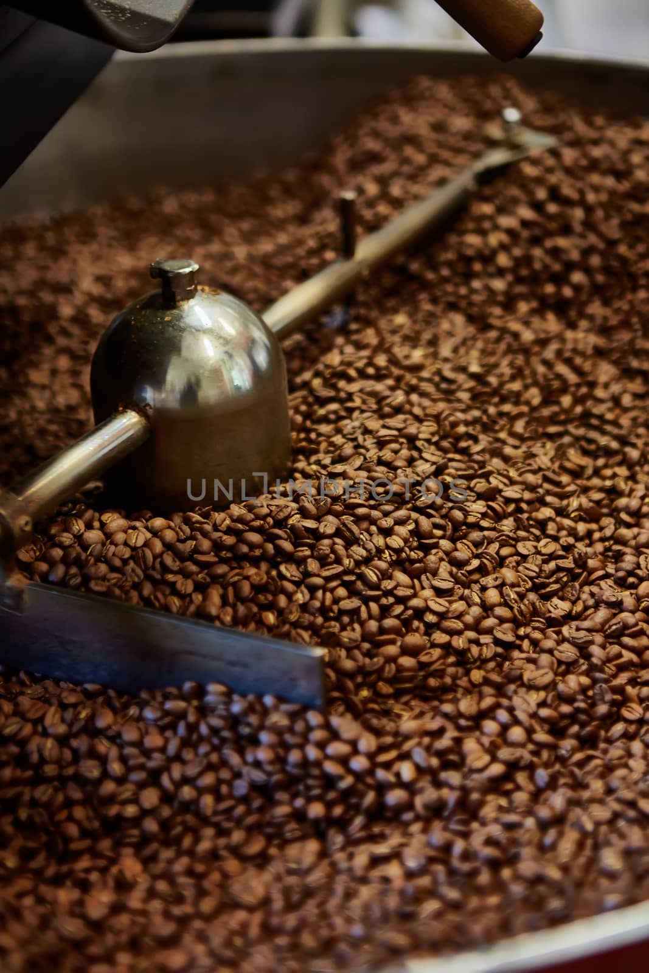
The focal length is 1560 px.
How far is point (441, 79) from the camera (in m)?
0.95
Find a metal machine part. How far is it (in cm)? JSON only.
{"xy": [401, 228], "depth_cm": 80.2}
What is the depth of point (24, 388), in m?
0.77
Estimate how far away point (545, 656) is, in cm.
60.9
